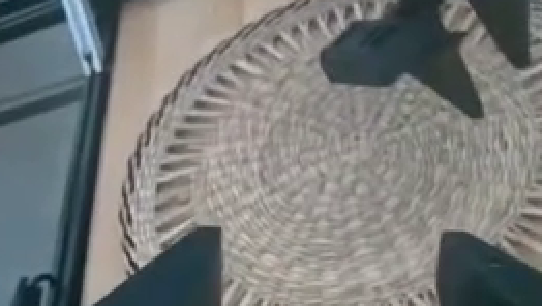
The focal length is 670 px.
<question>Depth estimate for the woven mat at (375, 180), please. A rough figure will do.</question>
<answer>19 inches.</answer>
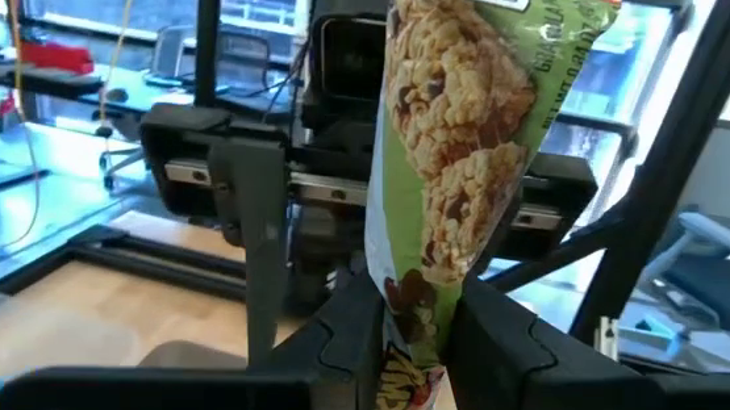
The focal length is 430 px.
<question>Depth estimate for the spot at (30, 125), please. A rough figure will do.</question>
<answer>129 inches.</answer>
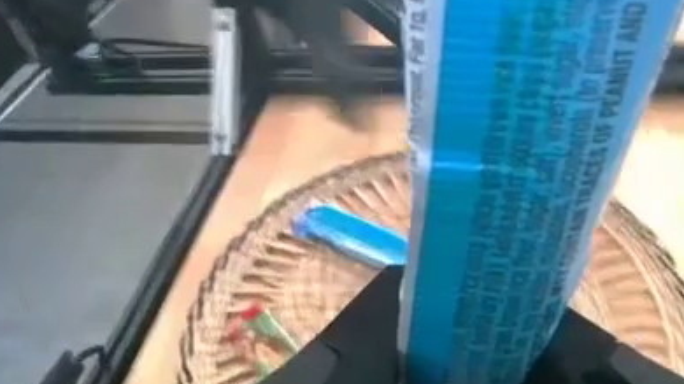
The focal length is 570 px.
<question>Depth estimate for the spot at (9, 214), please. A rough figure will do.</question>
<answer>74 inches.</answer>
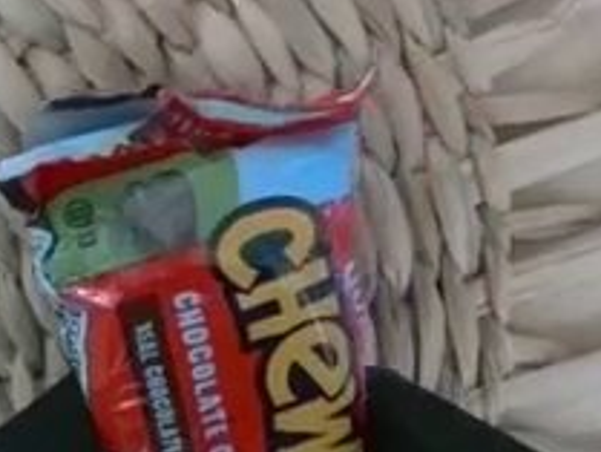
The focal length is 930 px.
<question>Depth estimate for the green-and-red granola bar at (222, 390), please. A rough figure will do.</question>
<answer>3 inches.</answer>
